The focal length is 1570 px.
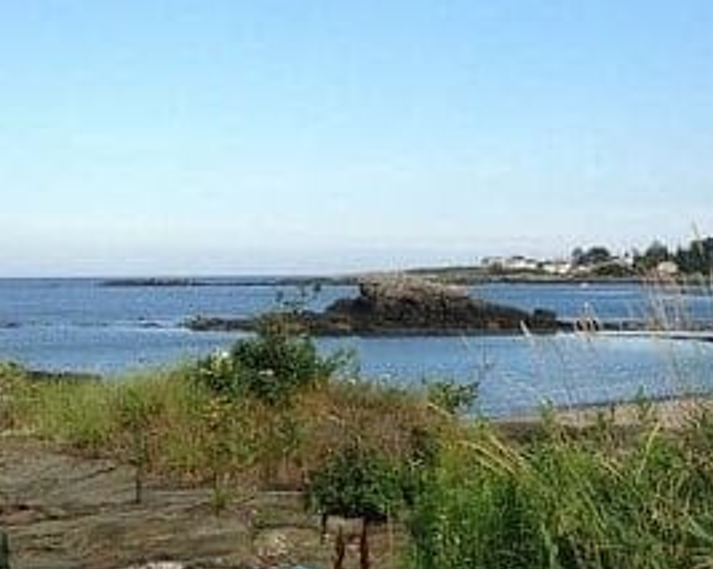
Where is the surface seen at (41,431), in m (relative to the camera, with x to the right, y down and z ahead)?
(-4.04, 1.88, 20.15)

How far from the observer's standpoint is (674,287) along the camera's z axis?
781cm

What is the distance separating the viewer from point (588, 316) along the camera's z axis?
7802 millimetres

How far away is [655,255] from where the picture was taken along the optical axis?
864cm

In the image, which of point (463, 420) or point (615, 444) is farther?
point (463, 420)

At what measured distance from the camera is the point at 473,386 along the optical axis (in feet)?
51.8

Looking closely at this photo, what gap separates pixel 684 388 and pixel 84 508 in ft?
32.4

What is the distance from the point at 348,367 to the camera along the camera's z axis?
66.3 ft

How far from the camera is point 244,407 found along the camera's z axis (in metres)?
17.9

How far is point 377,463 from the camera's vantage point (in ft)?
42.5

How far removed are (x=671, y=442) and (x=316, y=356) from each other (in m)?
11.8

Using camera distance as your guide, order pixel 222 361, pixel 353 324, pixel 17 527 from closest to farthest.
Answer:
pixel 17 527
pixel 222 361
pixel 353 324

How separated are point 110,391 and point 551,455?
1370 centimetres

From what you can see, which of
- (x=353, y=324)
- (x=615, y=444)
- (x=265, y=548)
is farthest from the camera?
(x=353, y=324)

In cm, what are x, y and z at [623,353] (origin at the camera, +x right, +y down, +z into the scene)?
(468, 122, 2742)

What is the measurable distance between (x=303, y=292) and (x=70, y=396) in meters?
4.49

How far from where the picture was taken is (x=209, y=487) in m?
16.3

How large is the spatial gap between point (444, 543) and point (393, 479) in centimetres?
565

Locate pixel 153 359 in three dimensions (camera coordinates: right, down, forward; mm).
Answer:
(-6504, 2401, 50364)

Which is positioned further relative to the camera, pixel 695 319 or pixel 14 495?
pixel 14 495

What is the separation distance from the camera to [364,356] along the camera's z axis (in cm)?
4748

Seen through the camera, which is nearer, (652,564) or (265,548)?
(652,564)

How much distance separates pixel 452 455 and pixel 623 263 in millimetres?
2310
